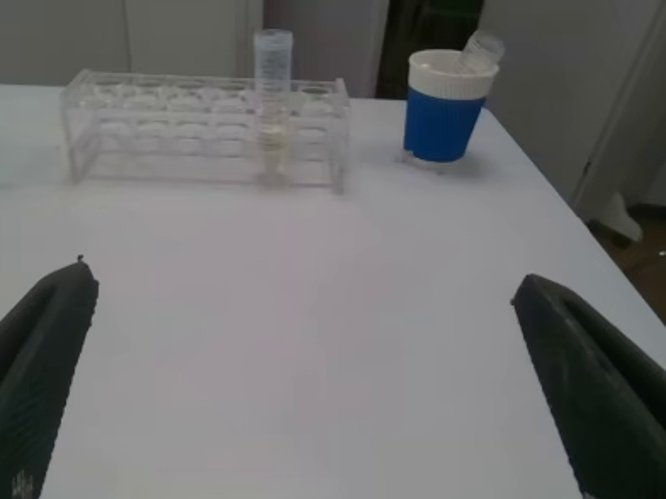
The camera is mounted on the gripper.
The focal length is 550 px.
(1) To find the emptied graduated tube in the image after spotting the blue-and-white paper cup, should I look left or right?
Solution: left
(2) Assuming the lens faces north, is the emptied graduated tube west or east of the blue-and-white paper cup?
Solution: west
